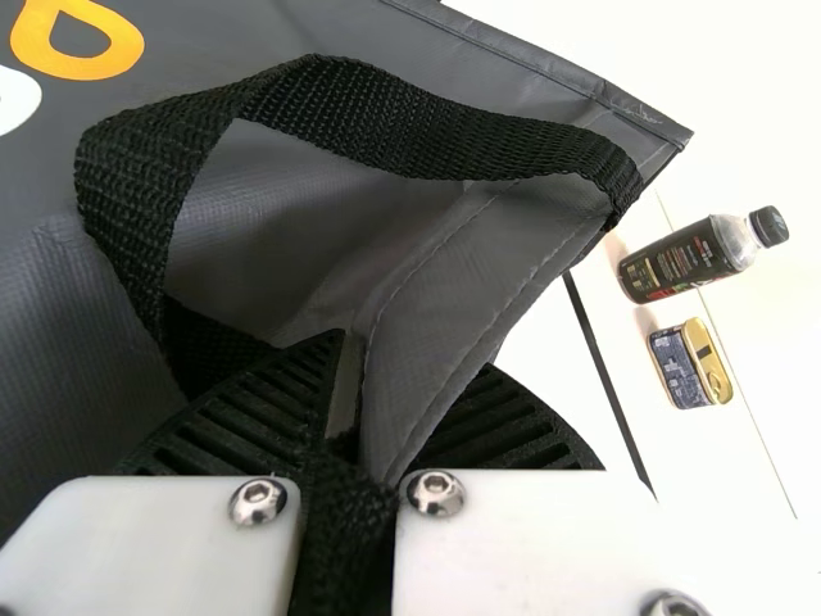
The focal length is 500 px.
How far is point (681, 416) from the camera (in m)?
0.576
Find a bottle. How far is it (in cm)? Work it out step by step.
Location: (713, 249)
Edges: (690, 224), (714, 278)
Size in the image = √((714 - 690)² + (278 - 224)²) = 59 px
Actual size ≈ 6.9 cm
Distance = focal length × actual size / size in the image = 500 × 6.9 / 59 = 58.5 cm
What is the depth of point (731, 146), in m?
0.672
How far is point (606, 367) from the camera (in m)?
0.521
